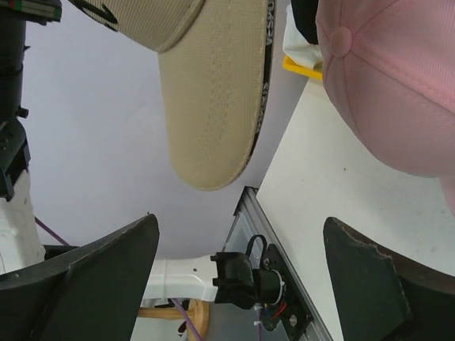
To reach the horizontal middle of the picture, the pink hat at <415, 62> must slide left.
Carrying the pink hat at <415, 62> to the tan brim at <211, 73> means a horizontal move to the left in the frame.
